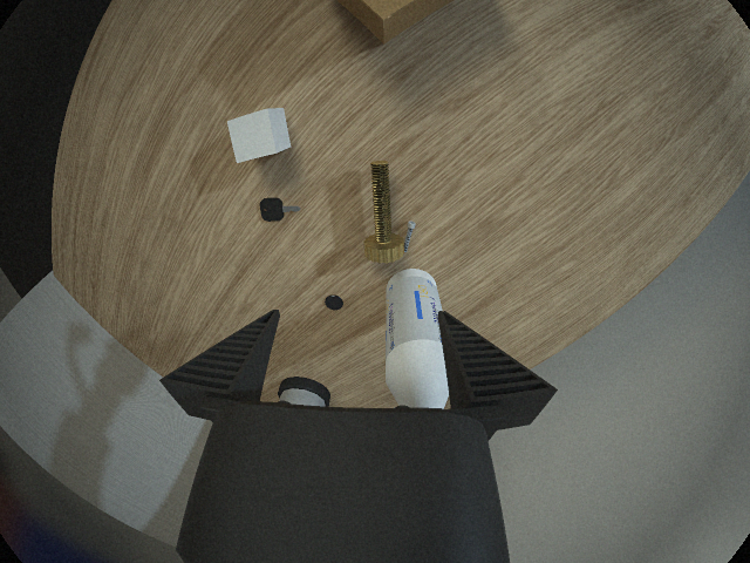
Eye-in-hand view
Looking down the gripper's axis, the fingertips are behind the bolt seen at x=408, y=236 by 15 centimeters.
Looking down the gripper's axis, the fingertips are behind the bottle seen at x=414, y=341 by 5 centimeters.
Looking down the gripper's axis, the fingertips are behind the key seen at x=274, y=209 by 16 centimeters.
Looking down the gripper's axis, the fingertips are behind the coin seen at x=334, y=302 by 16 centimeters.
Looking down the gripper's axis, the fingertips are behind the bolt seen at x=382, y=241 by 13 centimeters.
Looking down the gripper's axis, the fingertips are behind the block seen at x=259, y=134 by 12 centimeters.
